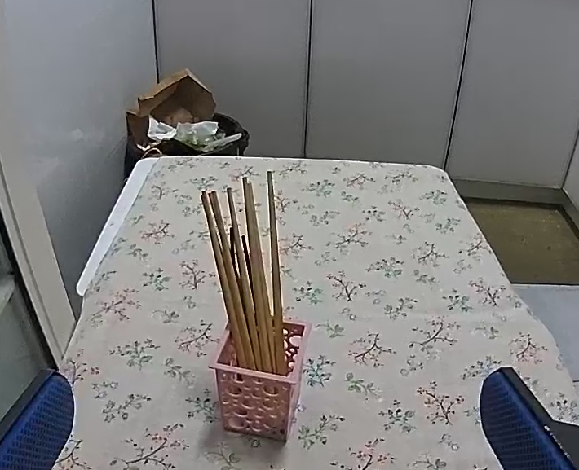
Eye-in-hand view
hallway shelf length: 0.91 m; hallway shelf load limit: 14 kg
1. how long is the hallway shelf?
the hallway shelf is 0.91 m long.
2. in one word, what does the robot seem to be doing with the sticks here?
grasping
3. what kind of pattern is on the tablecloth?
small floral sprigs
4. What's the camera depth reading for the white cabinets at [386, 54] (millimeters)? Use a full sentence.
The camera is separated from the white cabinets at [386, 54] by 1228 millimetres.
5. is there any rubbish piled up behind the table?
yes, in the corner
